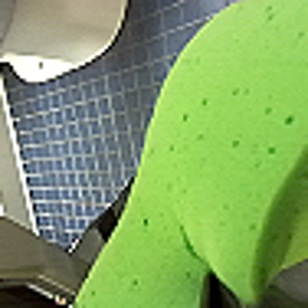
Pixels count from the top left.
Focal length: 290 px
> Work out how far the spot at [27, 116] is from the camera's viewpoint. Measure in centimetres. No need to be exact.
107
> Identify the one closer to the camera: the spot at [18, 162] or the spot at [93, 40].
spot at [93, 40]
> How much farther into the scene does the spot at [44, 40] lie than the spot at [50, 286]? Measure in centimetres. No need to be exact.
40
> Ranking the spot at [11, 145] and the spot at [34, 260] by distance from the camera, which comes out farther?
spot at [11, 145]
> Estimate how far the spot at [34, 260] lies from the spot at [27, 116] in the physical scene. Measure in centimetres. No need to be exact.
91
